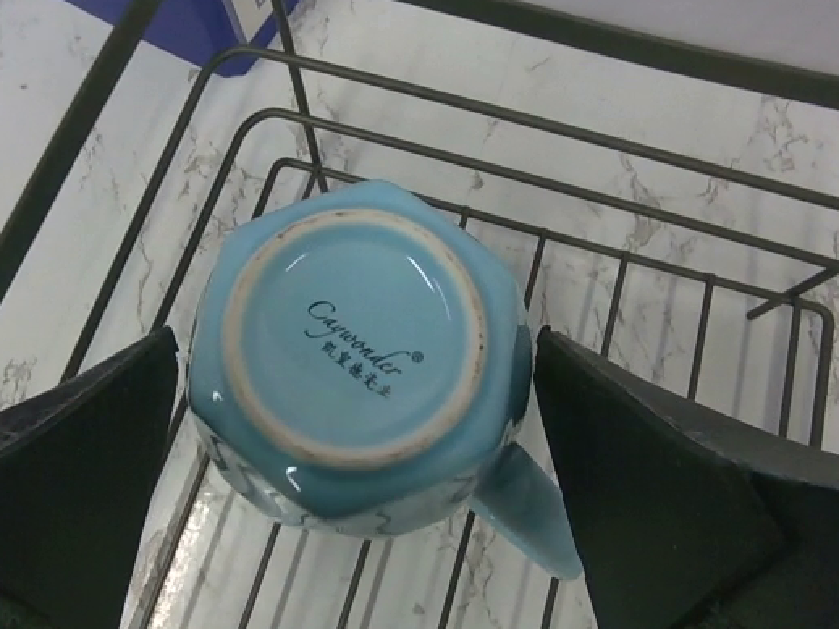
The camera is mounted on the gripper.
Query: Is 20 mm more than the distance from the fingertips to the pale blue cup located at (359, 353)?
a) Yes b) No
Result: b)
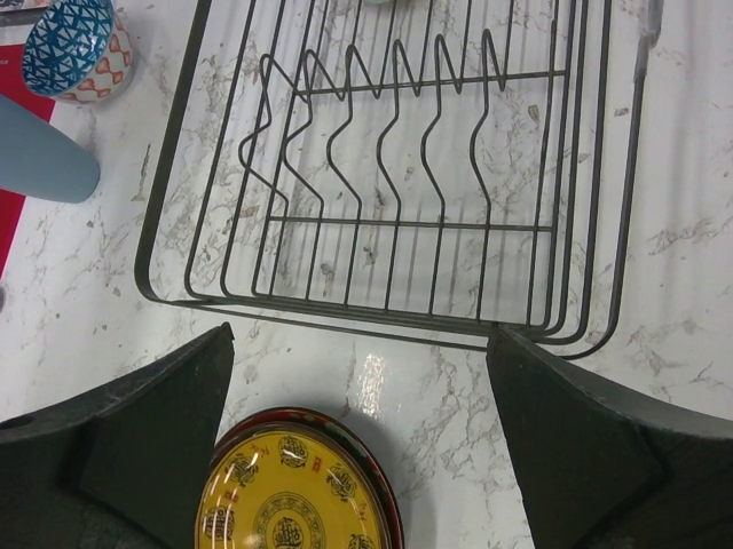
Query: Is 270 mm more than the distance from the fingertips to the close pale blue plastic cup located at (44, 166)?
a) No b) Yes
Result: a)
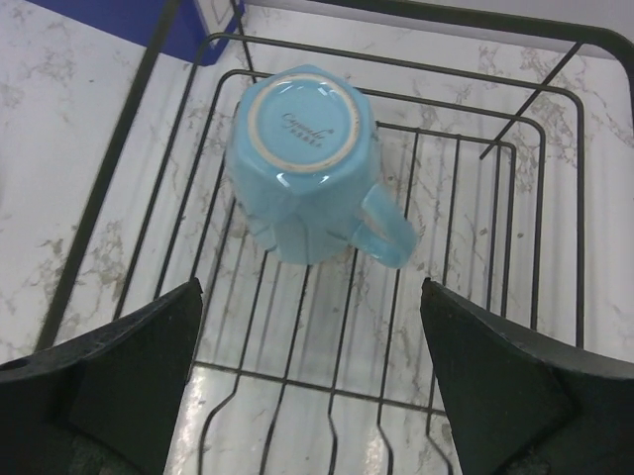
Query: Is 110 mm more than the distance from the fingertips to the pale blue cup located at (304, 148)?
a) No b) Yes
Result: b)
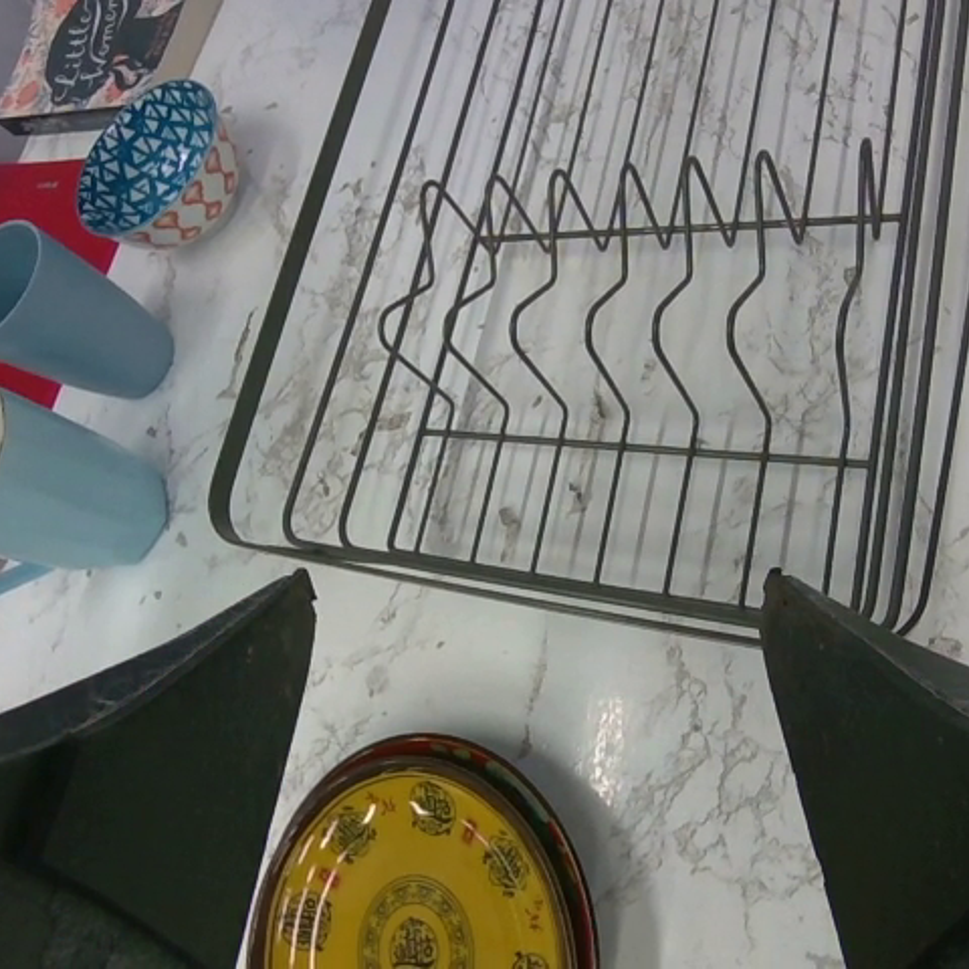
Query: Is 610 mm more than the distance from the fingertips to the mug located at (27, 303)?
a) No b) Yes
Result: b)
